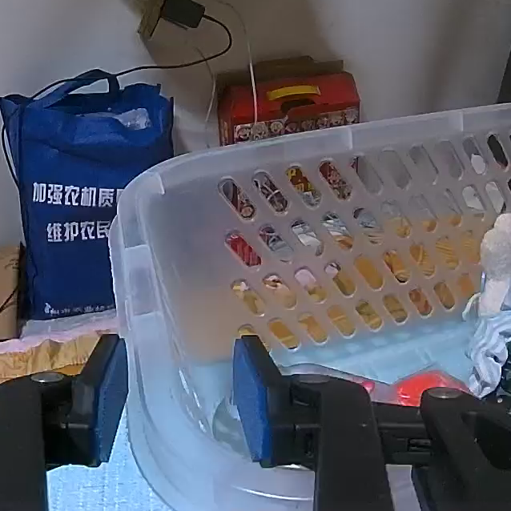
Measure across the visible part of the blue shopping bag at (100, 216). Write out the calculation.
Actual size: about 36.8 cm
Opposite edges: (82, 75), (112, 306)
Size in the image = sqrt((112 - 82)^2 + (306 - 75)^2) = 233 px
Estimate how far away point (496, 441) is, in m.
0.076
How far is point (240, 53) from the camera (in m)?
1.011
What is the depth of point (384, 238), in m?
0.282
